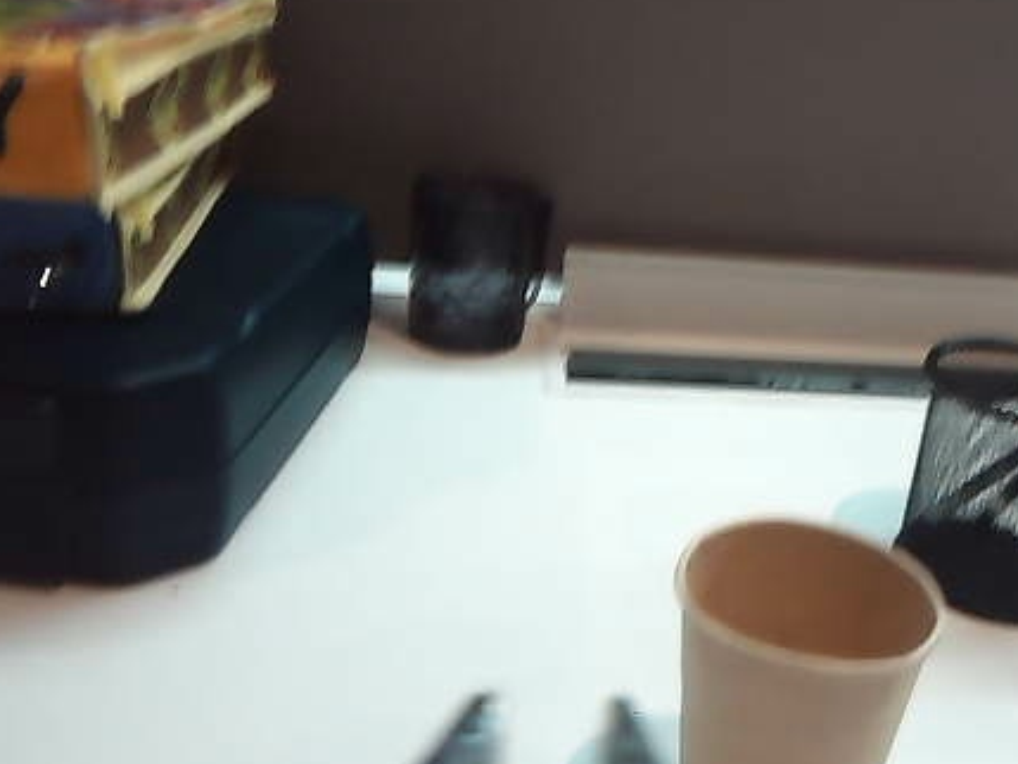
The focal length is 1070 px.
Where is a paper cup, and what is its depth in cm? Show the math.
Location: (803, 684)
Edge pixels: (682, 696), (910, 696)
Apparent size = 910 - 682 = 228 px
True size: about 6.3 cm
Distance = focal length * true size / apparent size = 1070 * 6.3 / 228 = 29.6 cm
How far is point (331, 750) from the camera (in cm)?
35.8
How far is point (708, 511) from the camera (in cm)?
52.5
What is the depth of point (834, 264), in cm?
75.4
